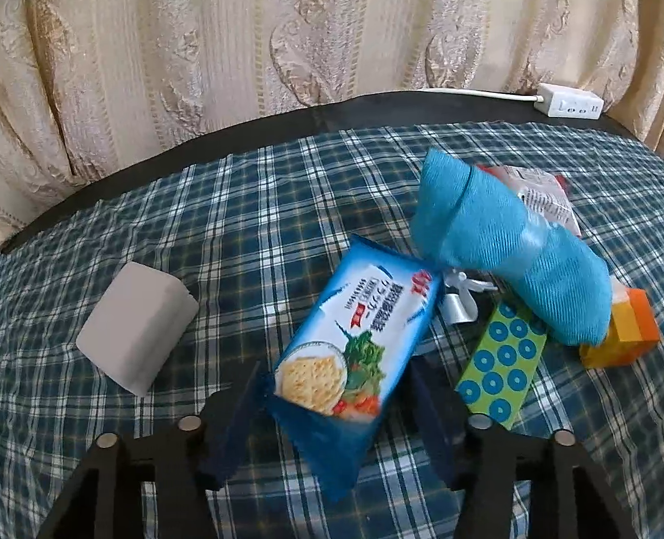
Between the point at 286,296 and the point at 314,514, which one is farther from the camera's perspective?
the point at 286,296

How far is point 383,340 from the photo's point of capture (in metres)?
0.110

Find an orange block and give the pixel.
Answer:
[626,332]

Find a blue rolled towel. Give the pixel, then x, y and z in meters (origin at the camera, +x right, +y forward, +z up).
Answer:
(508,249), at (0.071, 0.107, 0.009)

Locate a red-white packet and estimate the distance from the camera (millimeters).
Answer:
(542, 194), 156 millimeters

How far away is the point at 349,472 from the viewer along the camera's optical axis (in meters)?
0.087

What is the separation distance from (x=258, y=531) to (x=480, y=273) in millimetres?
165

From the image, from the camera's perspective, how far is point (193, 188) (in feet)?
0.771

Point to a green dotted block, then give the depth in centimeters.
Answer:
(503, 362), 10.6 centimeters

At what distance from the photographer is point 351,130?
26.8 cm

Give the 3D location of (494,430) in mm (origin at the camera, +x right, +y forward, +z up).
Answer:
(44, 65, -43)

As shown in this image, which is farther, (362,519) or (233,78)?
(233,78)

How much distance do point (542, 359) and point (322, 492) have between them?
117 millimetres

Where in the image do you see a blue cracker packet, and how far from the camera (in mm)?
(360,337), 112 mm

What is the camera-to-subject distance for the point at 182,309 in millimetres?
140

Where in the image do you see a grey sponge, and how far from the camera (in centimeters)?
[139,327], 11.9 centimeters

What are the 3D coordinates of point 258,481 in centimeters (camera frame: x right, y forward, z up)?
(-3.0, 9.8, -8.5)

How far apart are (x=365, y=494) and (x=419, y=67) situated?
38.7 centimetres

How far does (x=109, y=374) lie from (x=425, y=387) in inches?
5.41

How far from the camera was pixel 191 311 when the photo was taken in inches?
5.80

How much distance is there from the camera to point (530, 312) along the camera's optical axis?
0.118 m

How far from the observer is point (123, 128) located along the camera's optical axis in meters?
0.250

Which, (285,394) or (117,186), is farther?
(117,186)
